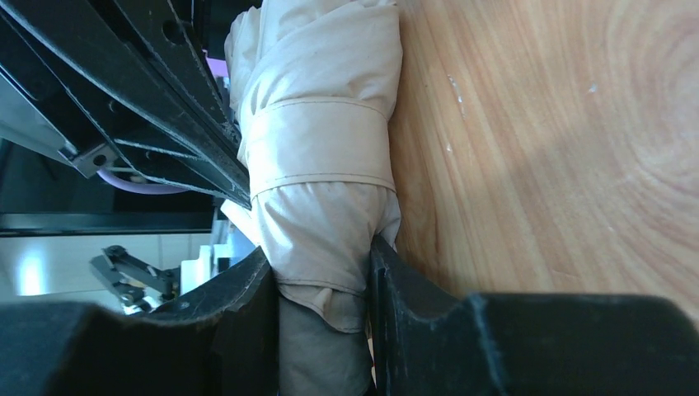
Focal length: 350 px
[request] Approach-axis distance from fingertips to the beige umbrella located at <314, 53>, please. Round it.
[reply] approx. 3 centimeters
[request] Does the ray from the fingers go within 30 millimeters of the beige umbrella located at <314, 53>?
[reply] no
